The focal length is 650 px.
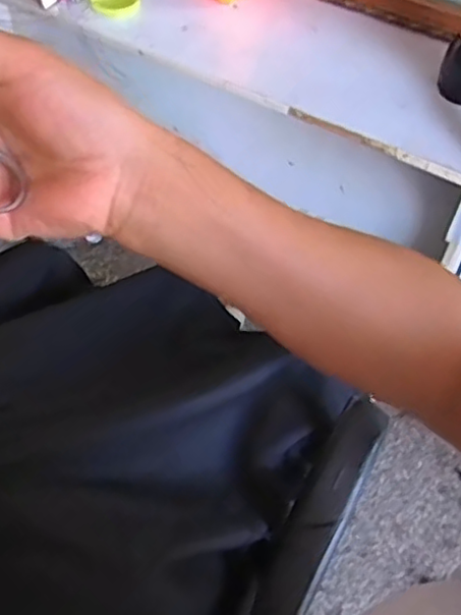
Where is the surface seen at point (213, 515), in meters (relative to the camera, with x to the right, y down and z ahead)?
(-0.017, 0.213, 0.683)

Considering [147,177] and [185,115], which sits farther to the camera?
[185,115]

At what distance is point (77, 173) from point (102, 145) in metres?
0.016

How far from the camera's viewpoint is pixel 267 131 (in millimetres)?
1576

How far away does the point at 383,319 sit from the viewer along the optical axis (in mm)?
315

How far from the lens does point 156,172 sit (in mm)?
281

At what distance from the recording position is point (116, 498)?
1.873 ft

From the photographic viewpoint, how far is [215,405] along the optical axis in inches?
33.15

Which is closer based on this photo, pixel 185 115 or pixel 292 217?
pixel 292 217

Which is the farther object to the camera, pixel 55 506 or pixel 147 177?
pixel 55 506

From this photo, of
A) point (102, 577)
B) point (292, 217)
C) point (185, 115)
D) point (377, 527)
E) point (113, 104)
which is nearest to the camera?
point (113, 104)

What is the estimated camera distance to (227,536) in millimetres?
659

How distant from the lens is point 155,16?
3.991 ft

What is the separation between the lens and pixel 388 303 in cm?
31.7

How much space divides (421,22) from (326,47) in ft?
0.655

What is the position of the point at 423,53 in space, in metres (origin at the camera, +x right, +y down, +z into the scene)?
(0.355, -0.467, 1.165)

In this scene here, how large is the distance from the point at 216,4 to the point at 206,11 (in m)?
0.030

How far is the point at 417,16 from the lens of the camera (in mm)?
1156

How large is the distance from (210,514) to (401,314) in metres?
0.428

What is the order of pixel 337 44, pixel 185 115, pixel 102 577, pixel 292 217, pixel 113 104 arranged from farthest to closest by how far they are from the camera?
pixel 185 115
pixel 337 44
pixel 102 577
pixel 292 217
pixel 113 104

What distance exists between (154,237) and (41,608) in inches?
11.34

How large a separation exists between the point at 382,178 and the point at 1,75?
55.85 inches

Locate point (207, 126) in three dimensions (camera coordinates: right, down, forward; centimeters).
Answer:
(-5.7, -45.5, 161.8)
